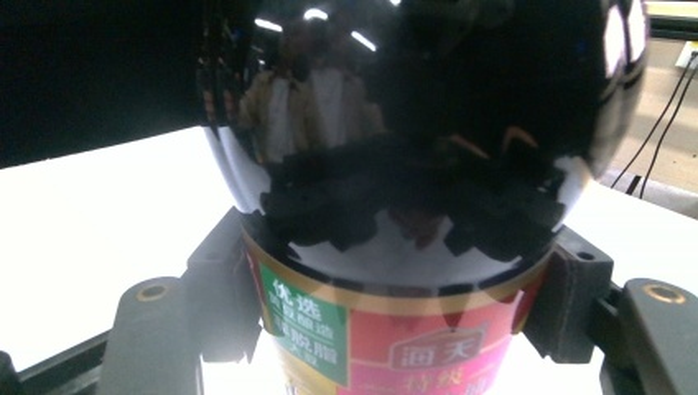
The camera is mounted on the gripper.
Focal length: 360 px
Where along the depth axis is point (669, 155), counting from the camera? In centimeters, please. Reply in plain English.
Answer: Measured from the camera, point (669, 155) is 103.9 cm away.
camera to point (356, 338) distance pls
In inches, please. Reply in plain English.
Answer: The distance between the lens and point (356, 338) is 2.7 in.
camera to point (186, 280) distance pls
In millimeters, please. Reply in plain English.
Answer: In camera coordinates, point (186, 280) has a depth of 76 mm.
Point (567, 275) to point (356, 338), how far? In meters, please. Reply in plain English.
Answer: The distance from point (567, 275) to point (356, 338) is 0.047 m.
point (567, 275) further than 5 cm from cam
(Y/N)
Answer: Y
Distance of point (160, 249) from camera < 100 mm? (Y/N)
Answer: N
